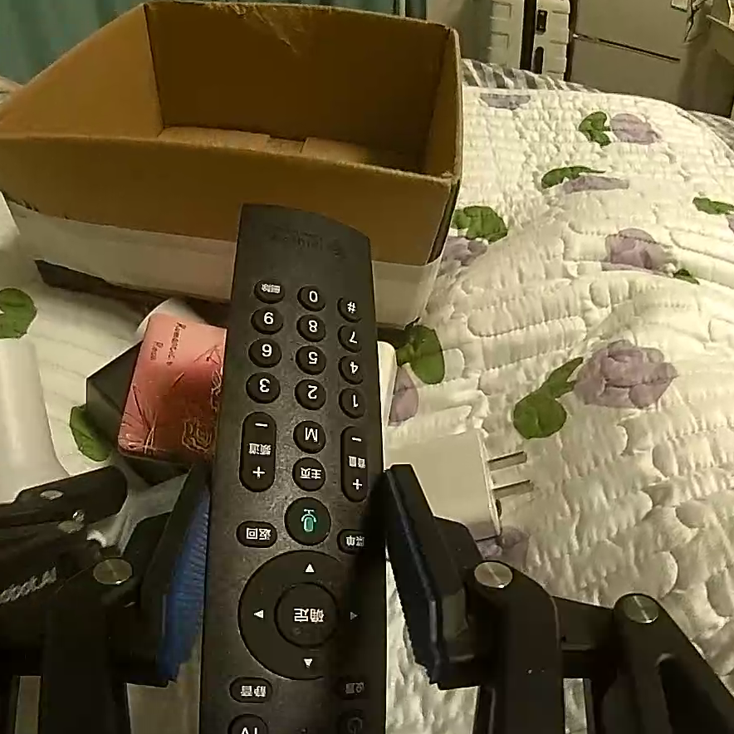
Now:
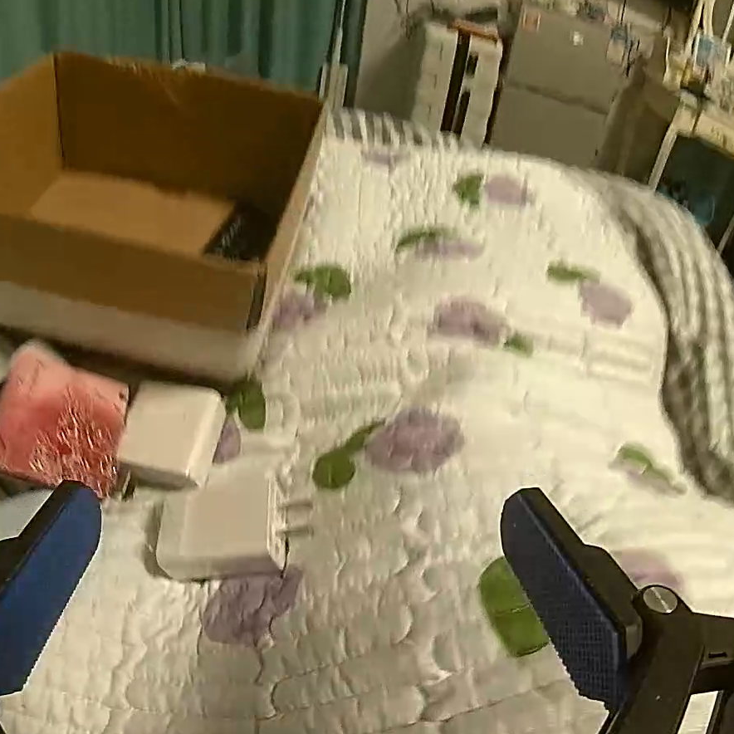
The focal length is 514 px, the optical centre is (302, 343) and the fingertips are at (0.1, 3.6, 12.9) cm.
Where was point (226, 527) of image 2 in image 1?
[445, 486]
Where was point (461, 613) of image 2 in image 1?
[730, 548]
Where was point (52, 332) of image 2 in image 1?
[186, 289]
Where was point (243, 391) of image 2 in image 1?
[415, 340]
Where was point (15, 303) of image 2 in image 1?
[138, 257]
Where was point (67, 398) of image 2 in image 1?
[216, 360]
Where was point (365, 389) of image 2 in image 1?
[551, 328]
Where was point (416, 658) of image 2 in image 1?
[691, 608]
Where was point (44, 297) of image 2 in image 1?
[176, 244]
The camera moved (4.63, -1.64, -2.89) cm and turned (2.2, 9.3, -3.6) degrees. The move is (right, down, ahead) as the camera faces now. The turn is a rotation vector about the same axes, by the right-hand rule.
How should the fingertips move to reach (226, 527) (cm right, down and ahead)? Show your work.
Match in image 1: (445, 486)
Lens distortion: too large to triangulate
Depth ≈ 20.0 cm
Right of the camera ≈ -3.1 cm
Down from the camera ≈ 7.6 cm
Offset = (right, down, depth) − fingertips = (-3.1, 7.6, 20.0) − (0.1, 3.6, 12.9) = (-3.2, 4.0, 7.1) cm
Would the fingertips close on that exact spot? no
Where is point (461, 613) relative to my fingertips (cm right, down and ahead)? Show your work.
Match in image 1: (730, 548)
Lens distortion: too large to triangulate
Depth ≈ 13.9 cm
Right of the camera ≈ 5.0 cm
Down from the camera ≈ 8.4 cm
Offset = (right, down, depth) − fingertips = (5.0, 8.4, 13.9) − (0.1, 3.6, 12.9) = (4.9, 4.8, 1.0) cm
Would the fingertips close on that exact spot? no
